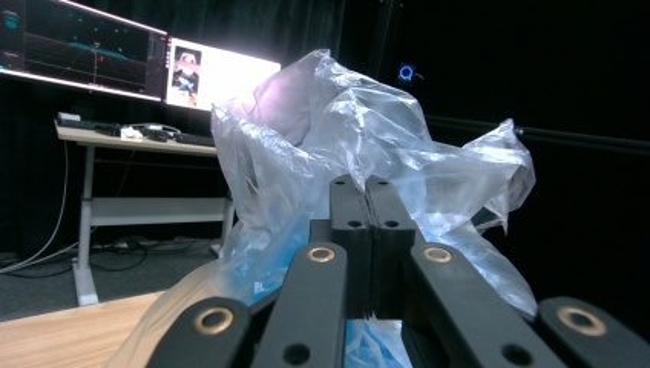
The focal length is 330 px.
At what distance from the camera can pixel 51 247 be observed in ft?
5.415

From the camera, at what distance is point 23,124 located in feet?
4.932

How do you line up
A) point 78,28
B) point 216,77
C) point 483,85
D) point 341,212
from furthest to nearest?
point 216,77, point 78,28, point 483,85, point 341,212

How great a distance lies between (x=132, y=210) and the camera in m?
1.686

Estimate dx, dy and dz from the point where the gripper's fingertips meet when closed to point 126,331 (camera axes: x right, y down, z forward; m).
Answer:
(-0.274, 0.188, 0.325)

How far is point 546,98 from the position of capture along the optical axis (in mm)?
1040

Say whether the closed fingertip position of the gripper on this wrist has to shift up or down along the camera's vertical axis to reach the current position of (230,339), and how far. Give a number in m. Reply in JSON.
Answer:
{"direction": "down", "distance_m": 0.017}

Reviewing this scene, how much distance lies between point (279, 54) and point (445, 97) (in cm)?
121.4

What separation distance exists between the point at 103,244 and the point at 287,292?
220.6cm

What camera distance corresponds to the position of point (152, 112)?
1.814 metres

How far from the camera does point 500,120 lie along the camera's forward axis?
1153mm

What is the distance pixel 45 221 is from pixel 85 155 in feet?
1.429

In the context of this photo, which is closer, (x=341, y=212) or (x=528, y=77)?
(x=341, y=212)

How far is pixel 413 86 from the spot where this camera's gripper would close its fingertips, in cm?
148.4

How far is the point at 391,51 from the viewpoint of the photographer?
1555mm

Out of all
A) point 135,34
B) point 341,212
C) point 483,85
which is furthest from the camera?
point 135,34

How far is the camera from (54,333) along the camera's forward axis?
0.413m

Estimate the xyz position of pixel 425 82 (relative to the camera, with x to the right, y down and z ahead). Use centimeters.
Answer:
(42.9, -44.1, 142.8)

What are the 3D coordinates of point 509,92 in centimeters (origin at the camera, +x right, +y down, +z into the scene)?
(63.0, -31.4, 113.2)

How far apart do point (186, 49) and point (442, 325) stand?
1908 millimetres

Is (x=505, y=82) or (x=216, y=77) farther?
(x=216, y=77)

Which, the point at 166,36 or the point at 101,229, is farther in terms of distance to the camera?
the point at 101,229

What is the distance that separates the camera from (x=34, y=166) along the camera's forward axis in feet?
5.105

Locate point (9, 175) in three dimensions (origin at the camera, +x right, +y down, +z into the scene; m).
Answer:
(-1.462, -0.042, 1.532)

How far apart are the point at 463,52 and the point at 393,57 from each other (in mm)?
372

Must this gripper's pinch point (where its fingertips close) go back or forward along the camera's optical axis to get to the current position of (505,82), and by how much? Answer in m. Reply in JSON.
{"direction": "forward", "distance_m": 1.033}

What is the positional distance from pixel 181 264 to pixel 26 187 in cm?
80.3
